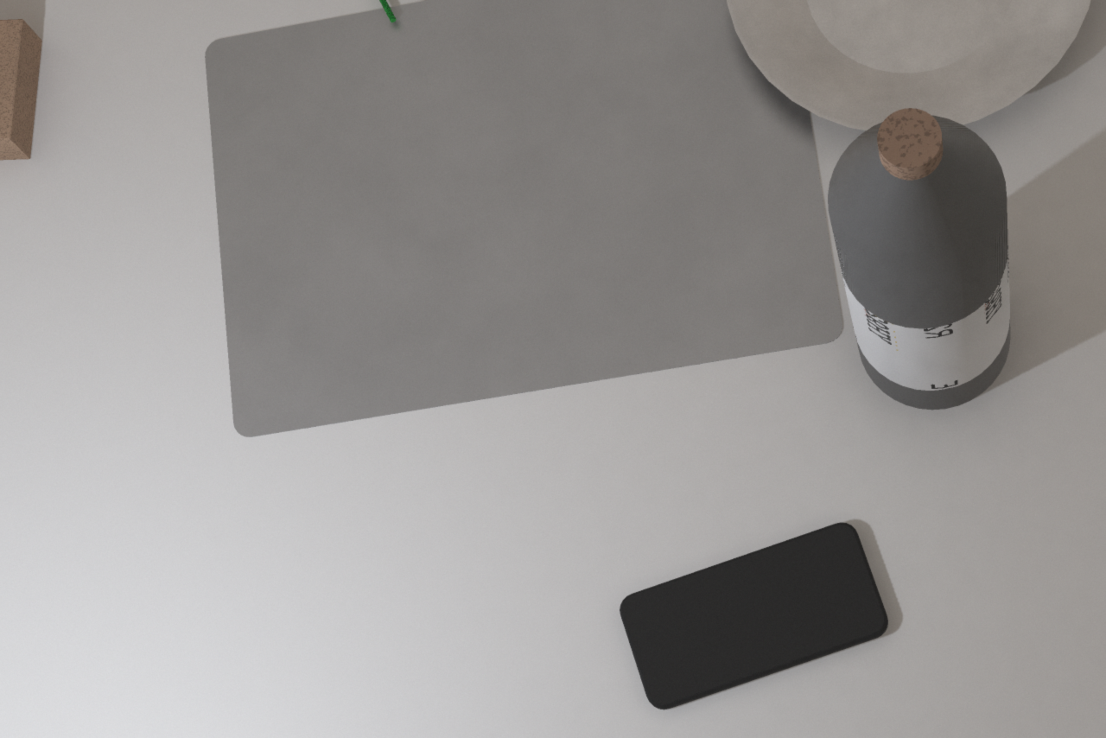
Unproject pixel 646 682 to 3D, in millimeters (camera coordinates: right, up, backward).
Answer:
(53, -178, -1445)

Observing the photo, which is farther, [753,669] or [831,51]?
[831,51]

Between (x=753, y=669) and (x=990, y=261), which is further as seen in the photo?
(x=753, y=669)

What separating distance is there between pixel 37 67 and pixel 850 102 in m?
0.522

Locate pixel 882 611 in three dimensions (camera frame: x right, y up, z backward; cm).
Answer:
(18.5, -13.6, -143.3)

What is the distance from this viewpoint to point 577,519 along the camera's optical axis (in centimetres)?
148.9

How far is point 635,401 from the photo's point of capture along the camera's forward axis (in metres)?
1.503

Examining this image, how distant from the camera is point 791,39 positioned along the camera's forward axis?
1.539 m

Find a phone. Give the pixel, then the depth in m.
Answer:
(753, 615), 1.445 m

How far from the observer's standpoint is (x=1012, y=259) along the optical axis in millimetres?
1487

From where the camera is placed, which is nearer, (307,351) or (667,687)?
(667,687)

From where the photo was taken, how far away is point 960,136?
1.243m

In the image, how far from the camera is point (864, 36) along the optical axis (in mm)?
1539

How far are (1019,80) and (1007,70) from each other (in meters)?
0.013

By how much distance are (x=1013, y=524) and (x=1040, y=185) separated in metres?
0.205

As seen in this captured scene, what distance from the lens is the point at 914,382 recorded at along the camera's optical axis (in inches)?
55.93

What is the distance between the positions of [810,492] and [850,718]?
0.133m

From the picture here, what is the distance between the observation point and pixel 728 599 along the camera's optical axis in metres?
1.451
